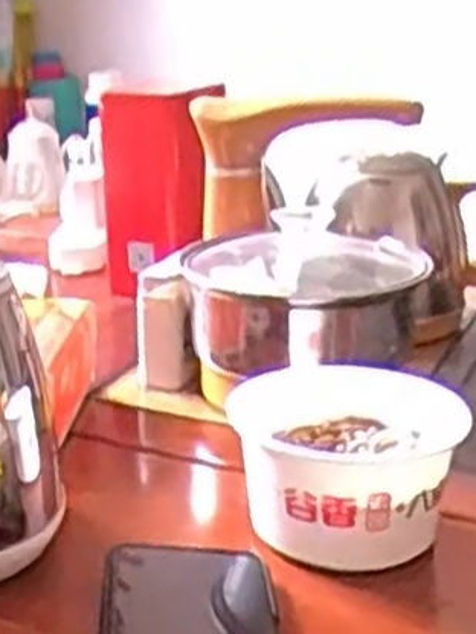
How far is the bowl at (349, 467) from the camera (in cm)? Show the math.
Opposite edges: (225, 415), (473, 415)
True size: about 12.9 cm
Size in the image = 473 - 225 = 248 px
Focal length: about 1080 px
Depth = focal length * true size / size in the image = 1080 * 12.9 / 248 = 56.2 cm
